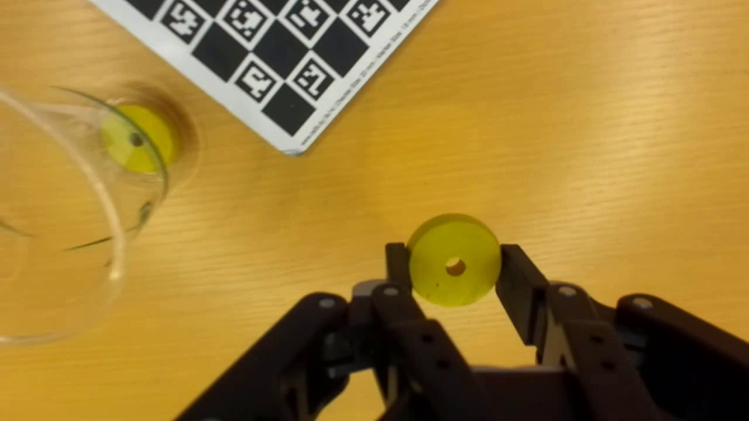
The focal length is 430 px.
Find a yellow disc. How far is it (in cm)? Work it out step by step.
Position in the image: (453, 244)
Edge pixels: (452, 214), (457, 306)
Size in pixels = √((457 − 452)² + (306 − 214)²) = 92 px
True size ≈ 3.7 cm
Depth = focal length × true size / size in pixels = 430 × 3.7 / 92 = 17.3 cm
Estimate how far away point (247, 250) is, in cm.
26.1
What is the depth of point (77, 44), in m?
0.213
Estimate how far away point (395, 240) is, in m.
0.258
